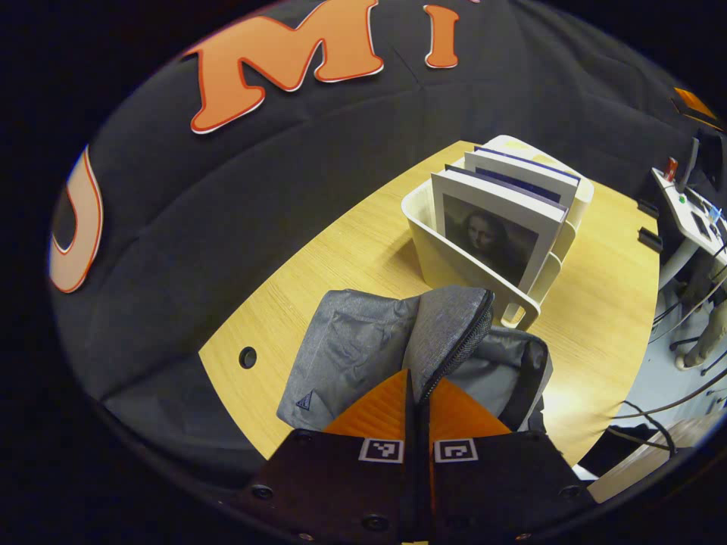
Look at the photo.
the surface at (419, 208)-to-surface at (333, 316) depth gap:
0.078 meters
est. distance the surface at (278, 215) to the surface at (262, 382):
0.395 meters
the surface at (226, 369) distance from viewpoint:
0.476 meters
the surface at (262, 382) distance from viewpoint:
0.424 meters
